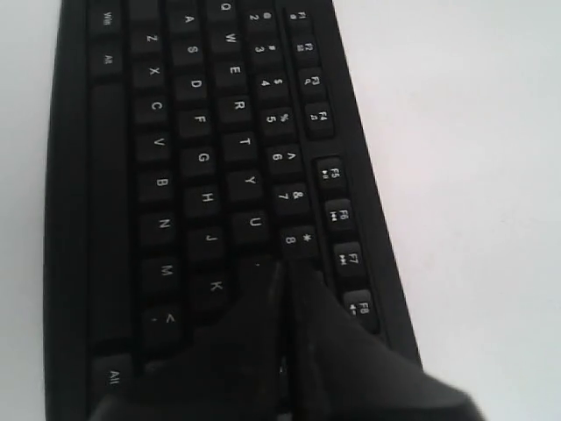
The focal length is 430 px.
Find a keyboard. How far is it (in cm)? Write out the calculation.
Location: (209, 160)
Opposite edges: (46, 214), (369, 159)
Apparent span = √((369 − 46)² + (214 − 159)²) = 328 px
Actual span ≈ 14.4 cm
Depth = focal length × actual span ÷ apparent span = 430 × 14.4 ÷ 328 = 18.9 cm
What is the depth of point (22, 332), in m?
0.18
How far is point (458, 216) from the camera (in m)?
0.20
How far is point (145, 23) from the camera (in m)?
0.22
